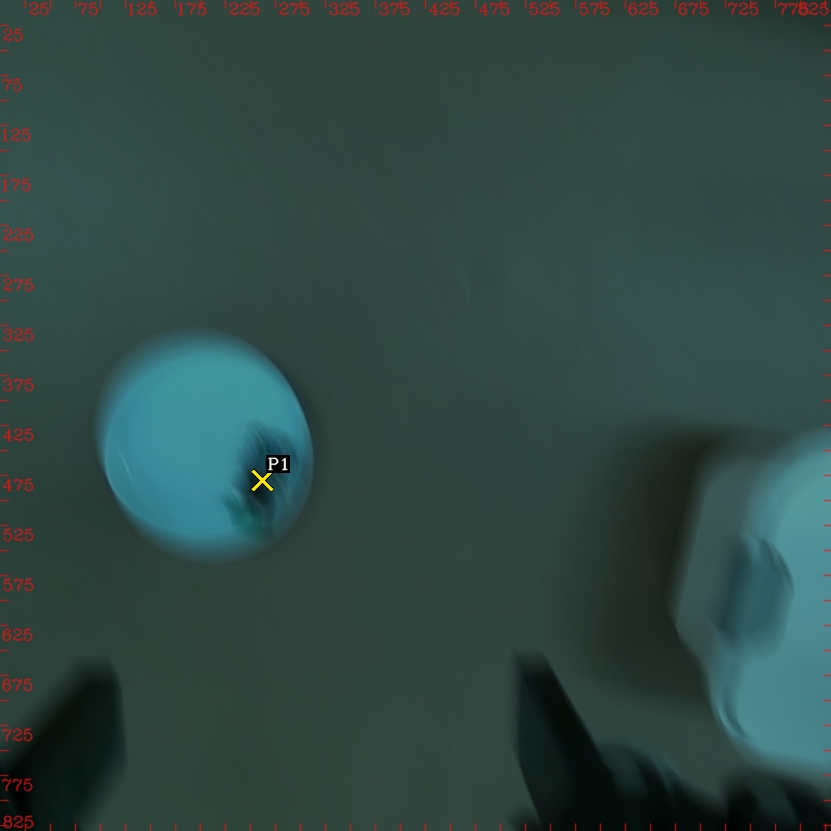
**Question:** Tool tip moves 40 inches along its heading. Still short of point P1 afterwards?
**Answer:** no

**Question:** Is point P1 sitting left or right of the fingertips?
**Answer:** left

